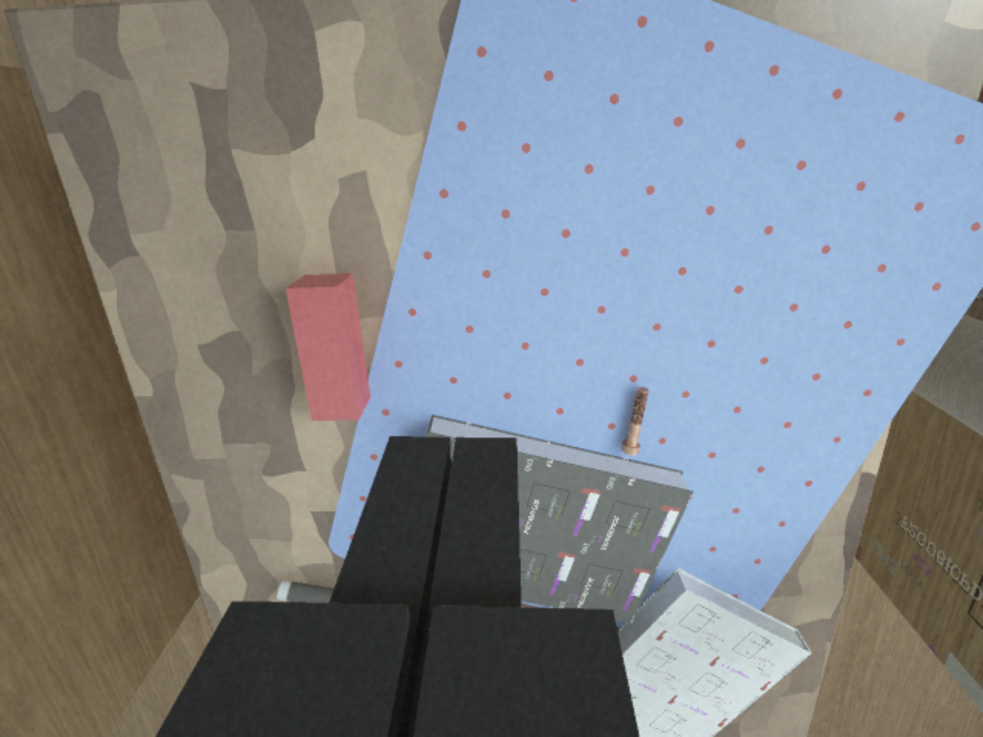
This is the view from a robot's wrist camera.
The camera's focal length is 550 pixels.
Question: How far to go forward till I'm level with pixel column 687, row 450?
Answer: Roughly 0.243 metres

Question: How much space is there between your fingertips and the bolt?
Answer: Roughly 0.283 metres

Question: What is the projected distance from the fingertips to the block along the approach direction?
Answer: Roughly 0.212 metres

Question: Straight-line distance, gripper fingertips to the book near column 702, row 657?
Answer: Roughly 0.429 metres

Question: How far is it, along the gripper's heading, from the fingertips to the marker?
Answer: Roughly 0.227 metres

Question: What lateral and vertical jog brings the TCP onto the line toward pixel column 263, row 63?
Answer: Left: 0.125 metres / up: 0.092 metres

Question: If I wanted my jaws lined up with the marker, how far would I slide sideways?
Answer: Left: 0.149 metres

